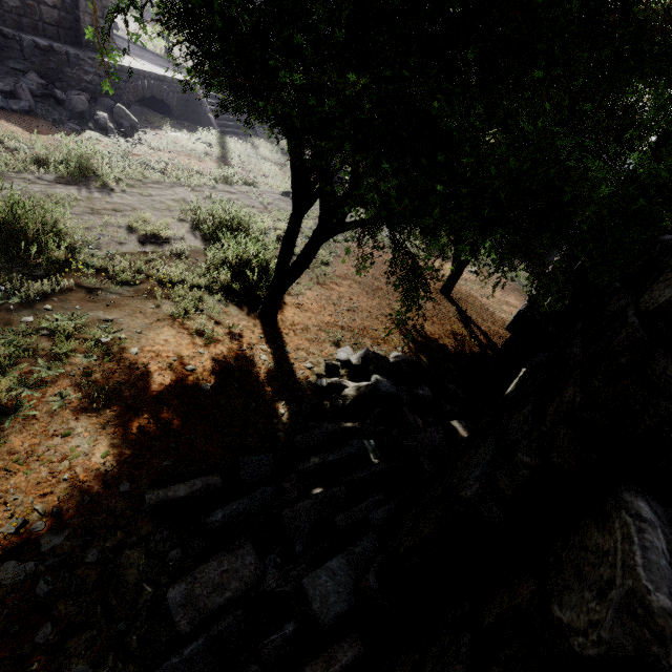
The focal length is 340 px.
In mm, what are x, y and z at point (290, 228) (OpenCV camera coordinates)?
(-747, -1760, 5496)

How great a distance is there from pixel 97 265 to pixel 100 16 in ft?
43.6

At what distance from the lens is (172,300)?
5754 mm

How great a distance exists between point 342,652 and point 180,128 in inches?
705

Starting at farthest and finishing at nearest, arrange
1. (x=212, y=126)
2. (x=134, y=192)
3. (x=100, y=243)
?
1. (x=212, y=126)
2. (x=134, y=192)
3. (x=100, y=243)

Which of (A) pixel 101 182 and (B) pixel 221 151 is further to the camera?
(B) pixel 221 151

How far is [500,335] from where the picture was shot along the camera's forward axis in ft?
33.5

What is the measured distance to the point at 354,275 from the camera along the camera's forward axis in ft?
31.4

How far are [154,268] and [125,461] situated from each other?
387 centimetres

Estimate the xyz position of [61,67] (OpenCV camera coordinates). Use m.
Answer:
(-9.07, -8.86, 11.09)

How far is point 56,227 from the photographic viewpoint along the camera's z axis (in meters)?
6.07

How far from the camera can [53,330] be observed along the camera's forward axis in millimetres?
4367

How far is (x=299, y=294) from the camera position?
24.8 feet

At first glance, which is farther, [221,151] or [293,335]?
[221,151]

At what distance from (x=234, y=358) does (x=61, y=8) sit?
50.2 ft

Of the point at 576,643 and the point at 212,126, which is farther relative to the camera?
the point at 212,126

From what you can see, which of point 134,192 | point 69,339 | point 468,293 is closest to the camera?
point 69,339

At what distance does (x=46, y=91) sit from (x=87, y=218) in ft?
25.7

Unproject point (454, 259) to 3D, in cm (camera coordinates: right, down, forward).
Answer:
(368, -237, 1047)

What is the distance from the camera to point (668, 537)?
1104 mm

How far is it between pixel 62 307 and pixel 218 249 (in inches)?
128

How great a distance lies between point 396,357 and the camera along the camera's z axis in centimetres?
644

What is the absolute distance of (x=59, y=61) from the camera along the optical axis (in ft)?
36.2
